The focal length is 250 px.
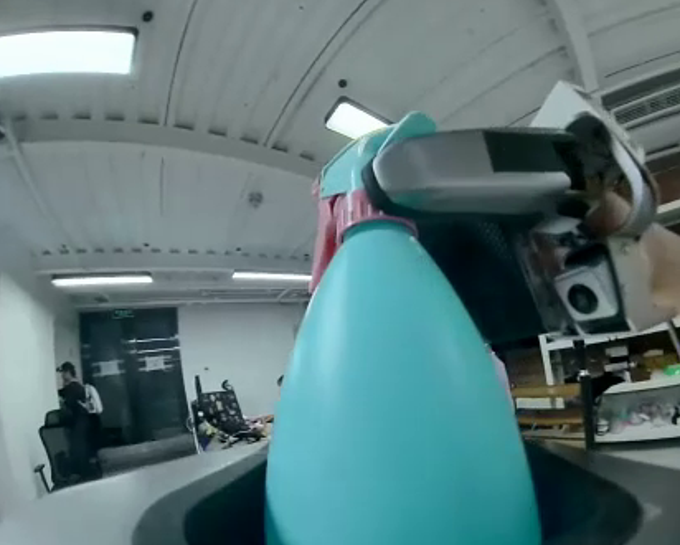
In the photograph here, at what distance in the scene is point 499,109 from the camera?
65.44 inches

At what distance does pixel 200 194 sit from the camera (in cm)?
235.9

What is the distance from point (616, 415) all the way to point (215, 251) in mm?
4981

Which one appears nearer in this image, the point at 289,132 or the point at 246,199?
the point at 289,132

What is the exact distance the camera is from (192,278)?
3.861 m

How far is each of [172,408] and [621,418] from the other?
6214 millimetres

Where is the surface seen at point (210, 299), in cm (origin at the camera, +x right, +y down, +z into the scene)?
(-235.1, 42.4, 444.6)

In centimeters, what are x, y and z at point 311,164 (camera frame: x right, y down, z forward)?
(-26.6, -93.6, 218.8)

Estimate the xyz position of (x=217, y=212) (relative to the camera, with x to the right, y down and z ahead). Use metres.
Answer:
(-1.319, -0.665, 2.688)

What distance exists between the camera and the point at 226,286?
4.118m

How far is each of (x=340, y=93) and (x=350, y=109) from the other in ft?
1.289

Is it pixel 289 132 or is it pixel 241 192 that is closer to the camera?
pixel 289 132

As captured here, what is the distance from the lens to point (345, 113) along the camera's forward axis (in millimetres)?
1390

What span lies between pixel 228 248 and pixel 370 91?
2667mm

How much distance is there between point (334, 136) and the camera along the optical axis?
198.8cm

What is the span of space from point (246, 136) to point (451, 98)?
1.532 metres

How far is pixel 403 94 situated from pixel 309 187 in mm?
1253

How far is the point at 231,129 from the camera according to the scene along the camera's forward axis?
1.777m

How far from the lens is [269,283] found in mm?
4539

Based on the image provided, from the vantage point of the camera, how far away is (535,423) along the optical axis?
1.433 metres
